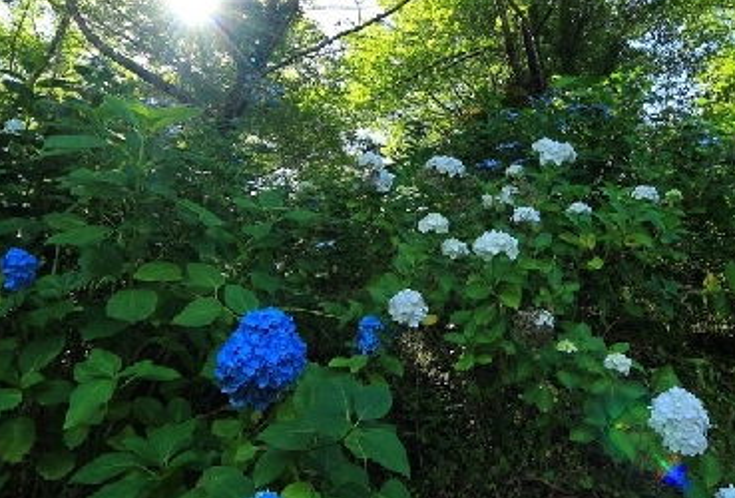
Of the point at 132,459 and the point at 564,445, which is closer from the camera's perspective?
the point at 132,459

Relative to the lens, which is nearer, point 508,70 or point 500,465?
point 500,465

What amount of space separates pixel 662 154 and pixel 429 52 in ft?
24.8

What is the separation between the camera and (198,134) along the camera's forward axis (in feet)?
9.26

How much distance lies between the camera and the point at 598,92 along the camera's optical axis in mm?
3598

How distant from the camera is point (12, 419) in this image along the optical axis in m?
1.50

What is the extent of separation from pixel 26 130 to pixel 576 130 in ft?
10.4

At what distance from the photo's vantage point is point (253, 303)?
1443 mm

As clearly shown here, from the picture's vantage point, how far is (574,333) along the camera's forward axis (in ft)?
5.66

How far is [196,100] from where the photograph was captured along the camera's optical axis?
20.3 feet

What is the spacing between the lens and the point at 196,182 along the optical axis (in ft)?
7.28

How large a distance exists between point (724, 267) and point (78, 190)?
2.75 metres

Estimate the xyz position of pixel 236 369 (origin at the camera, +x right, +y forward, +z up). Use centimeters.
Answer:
(-29, 129, -27)

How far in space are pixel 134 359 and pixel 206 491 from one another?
66cm

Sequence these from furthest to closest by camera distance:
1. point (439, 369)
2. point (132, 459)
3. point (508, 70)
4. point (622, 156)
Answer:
point (508, 70) > point (622, 156) > point (439, 369) > point (132, 459)

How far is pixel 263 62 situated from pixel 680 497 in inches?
241

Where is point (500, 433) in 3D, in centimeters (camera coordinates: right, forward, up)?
(53, 205, -69)

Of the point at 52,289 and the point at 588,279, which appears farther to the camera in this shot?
the point at 588,279

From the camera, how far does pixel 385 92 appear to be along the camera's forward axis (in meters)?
10.0

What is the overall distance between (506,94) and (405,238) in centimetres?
691

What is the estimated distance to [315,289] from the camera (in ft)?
7.89

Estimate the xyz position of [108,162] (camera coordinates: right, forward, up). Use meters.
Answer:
(-0.81, 1.80, 0.29)

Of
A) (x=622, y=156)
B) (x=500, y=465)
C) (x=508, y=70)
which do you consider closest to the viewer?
(x=500, y=465)
